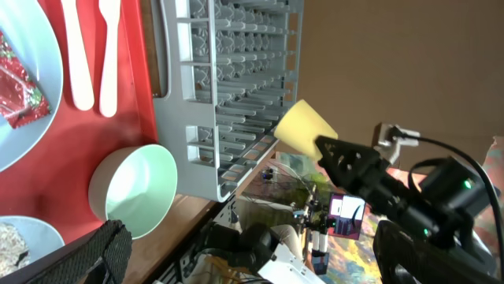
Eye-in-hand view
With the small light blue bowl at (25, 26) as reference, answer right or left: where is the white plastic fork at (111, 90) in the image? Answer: right
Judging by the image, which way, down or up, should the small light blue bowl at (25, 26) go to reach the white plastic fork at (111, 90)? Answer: down
